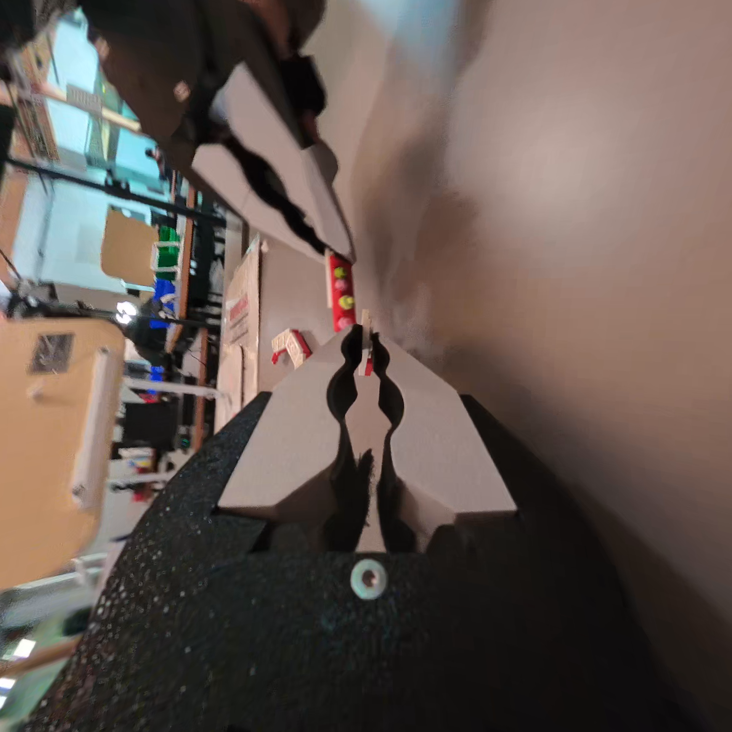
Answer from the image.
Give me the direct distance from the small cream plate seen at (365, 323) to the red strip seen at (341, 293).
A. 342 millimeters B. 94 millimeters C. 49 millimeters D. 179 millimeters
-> C
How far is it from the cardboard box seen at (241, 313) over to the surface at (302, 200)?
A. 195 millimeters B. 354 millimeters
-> B
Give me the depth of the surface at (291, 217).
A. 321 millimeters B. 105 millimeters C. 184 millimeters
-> C
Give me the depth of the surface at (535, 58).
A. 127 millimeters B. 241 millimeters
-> A
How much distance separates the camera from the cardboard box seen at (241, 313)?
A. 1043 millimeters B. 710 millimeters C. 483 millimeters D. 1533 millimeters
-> C
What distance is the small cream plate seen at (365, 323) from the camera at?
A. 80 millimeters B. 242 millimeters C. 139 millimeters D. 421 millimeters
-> C
